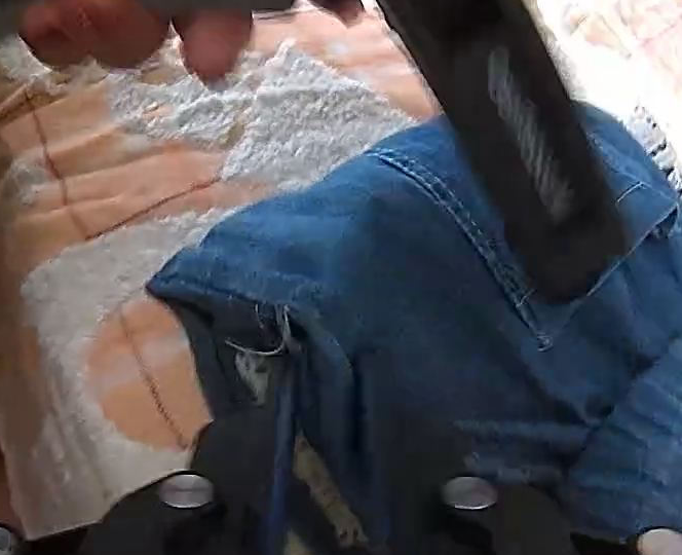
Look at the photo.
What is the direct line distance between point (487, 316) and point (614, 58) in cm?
29.7
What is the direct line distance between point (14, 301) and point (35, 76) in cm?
9.5
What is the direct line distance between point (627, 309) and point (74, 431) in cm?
16.6
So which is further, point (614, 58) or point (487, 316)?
point (614, 58)
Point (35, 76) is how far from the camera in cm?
22.7
